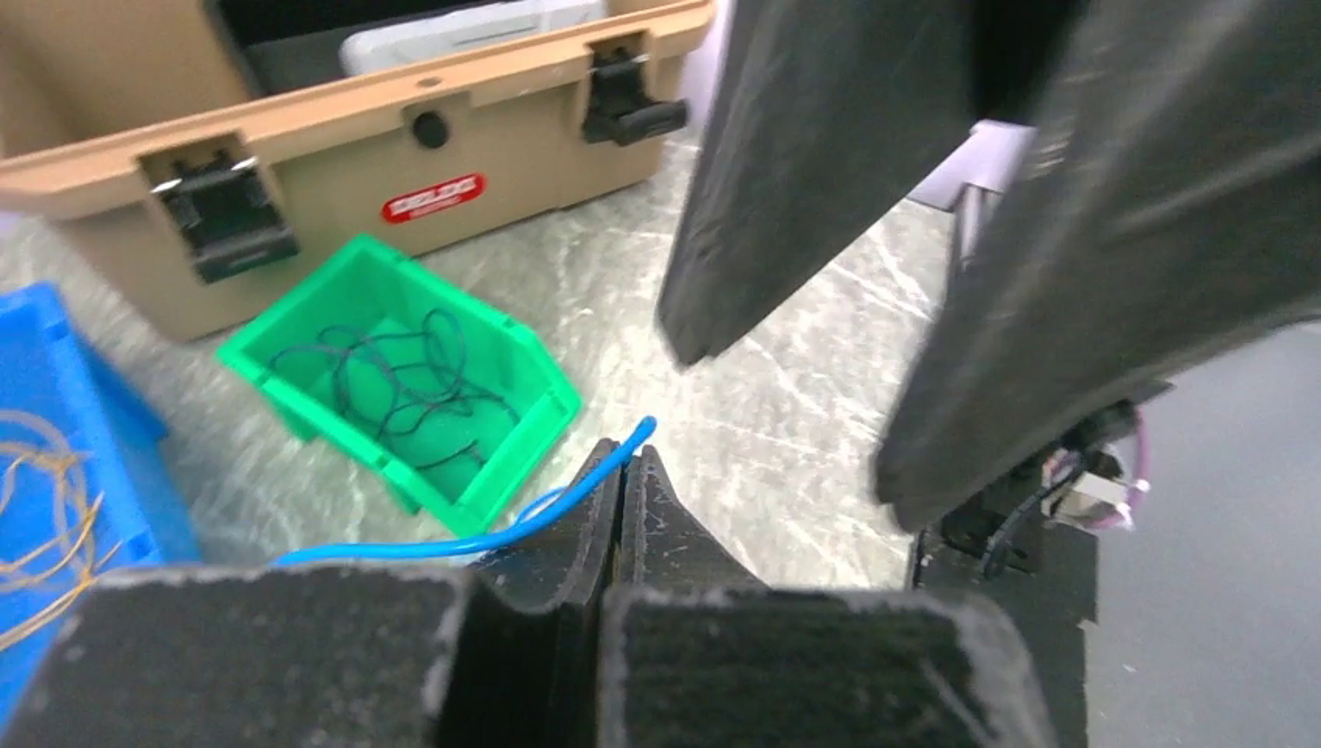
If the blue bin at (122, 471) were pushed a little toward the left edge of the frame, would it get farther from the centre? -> yes
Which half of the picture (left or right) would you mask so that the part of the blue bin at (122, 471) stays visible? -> right
